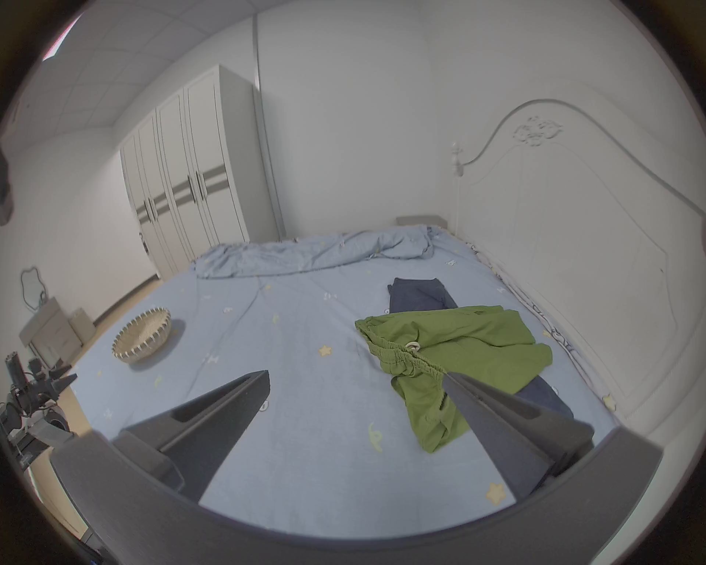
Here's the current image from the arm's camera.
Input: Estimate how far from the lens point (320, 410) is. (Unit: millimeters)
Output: 318 millimeters
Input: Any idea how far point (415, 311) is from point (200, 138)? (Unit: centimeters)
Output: 184.1 centimeters
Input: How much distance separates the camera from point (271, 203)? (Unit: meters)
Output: 1.726 meters
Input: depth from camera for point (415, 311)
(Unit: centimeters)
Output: 48.1 centimeters
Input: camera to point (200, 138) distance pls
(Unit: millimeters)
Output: 984 millimeters
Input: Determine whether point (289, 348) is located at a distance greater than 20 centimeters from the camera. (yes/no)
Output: Yes
